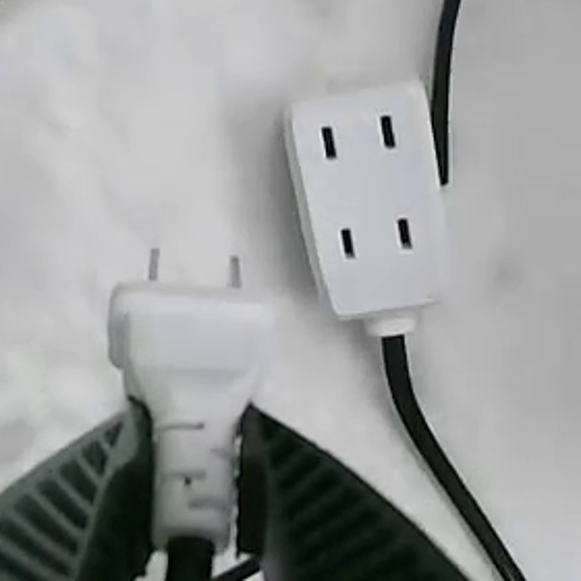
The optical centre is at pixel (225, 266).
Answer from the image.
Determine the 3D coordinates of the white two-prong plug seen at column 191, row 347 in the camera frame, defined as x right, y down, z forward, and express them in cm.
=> (-0.5, 1.1, 12.7)
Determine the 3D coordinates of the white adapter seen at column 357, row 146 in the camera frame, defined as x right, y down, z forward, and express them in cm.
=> (2.9, -2.7, 20.8)
